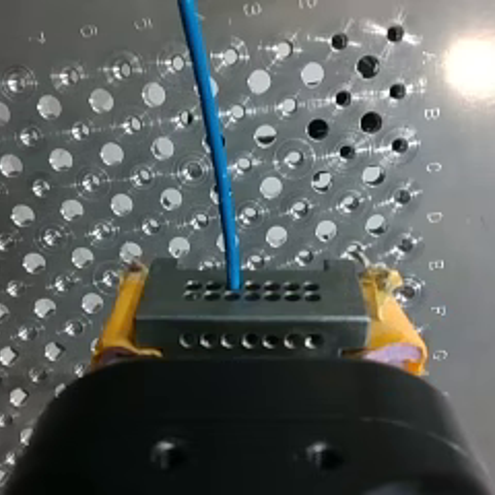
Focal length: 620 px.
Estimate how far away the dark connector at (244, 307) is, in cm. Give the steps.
True size: about 4.2 cm
Opposite edges: (137, 307), (366, 309)
Apparent size = sqrt((366 - 137)^2 + (309 - 307)^2) = 229 px
Distance = focal length * true size / apparent size = 620 * 4.2 / 229 = 11.4 cm
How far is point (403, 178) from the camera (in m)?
0.259
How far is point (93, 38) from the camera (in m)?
0.232
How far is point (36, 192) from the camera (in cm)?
25.0
